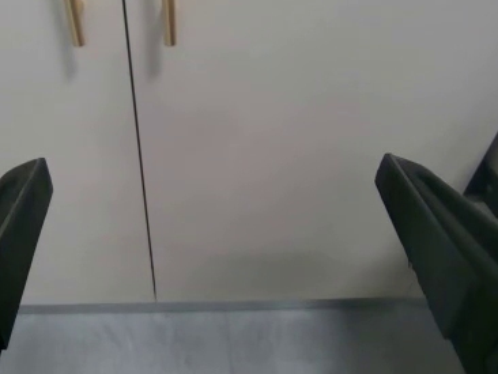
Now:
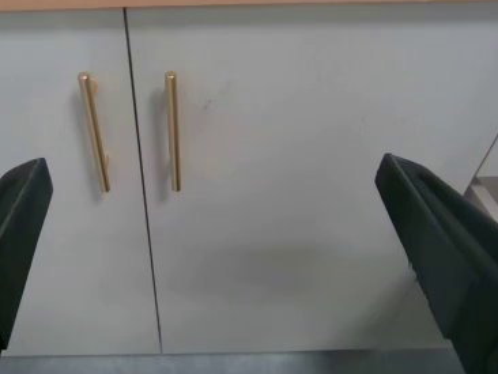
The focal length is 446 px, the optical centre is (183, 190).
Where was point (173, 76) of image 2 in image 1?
out of view
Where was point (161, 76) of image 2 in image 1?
out of view
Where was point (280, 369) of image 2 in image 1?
[292, 325]
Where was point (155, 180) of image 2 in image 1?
[144, 38]
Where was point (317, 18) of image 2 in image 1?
out of view
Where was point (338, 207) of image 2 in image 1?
[371, 85]
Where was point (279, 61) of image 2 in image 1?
out of view
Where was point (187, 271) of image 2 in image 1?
[184, 182]
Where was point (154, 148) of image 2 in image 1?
out of view
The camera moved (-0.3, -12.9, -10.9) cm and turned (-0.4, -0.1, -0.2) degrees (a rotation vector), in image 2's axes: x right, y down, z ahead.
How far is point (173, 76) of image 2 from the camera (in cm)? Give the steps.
Match in image 1: out of view, so can't triangulate
Depth ≈ 38.8 cm
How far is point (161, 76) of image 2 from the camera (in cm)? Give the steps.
Match in image 1: out of view, so can't triangulate
Depth ≈ 41.9 cm
